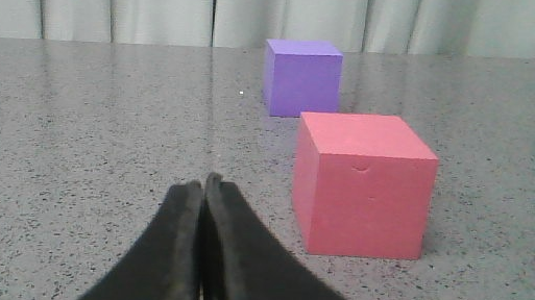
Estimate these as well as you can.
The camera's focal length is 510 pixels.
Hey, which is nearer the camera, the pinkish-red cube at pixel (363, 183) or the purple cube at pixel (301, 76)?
The pinkish-red cube
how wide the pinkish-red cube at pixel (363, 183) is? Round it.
8 centimeters
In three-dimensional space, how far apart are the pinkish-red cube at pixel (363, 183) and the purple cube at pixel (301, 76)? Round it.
21 centimeters
